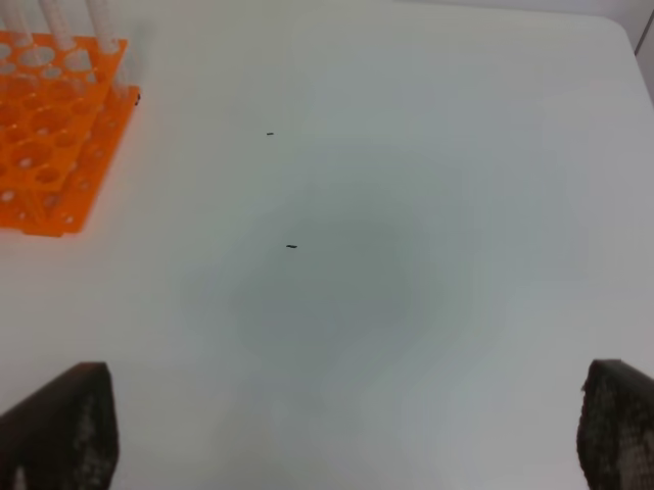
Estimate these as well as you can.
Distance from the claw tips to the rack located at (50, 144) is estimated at 36.7cm.
